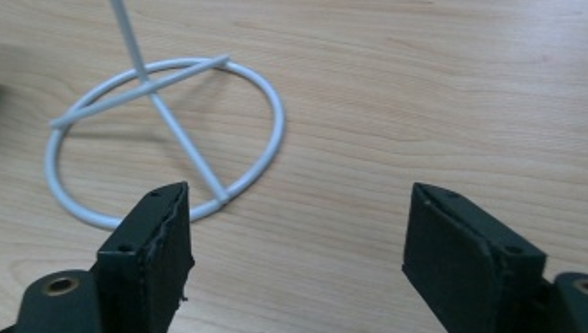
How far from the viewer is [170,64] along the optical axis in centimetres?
25.8

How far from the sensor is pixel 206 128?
218 mm

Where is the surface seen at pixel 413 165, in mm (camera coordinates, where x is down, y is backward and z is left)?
(0, -194, -58)

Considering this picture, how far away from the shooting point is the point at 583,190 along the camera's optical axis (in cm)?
18.1

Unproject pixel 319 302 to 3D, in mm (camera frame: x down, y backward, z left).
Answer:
(53, -149, -10)

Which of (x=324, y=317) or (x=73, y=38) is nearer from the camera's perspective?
(x=324, y=317)

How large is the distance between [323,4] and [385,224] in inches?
8.09

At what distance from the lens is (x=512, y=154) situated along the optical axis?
0.646 ft

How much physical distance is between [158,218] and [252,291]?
0.084m

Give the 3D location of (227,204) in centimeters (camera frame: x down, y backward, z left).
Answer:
(1.8, -18.2, 3.2)

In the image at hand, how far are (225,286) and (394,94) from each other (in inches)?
5.79

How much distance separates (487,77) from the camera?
0.784 feet

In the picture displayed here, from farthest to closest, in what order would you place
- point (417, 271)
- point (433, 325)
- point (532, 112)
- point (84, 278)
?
1. point (532, 112)
2. point (433, 325)
3. point (417, 271)
4. point (84, 278)

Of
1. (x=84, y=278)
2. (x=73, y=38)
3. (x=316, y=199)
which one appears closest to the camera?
(x=84, y=278)

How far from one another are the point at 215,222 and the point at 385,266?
77mm

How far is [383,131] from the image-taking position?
0.211 meters

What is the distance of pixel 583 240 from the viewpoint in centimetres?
16.4

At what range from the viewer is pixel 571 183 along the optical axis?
7.25 inches

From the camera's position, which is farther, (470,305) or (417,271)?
(417,271)

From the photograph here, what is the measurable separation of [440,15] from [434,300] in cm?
25.6

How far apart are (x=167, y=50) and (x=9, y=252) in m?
0.170

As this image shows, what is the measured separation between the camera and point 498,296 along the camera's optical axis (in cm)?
6.9

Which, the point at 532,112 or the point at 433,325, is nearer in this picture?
the point at 433,325
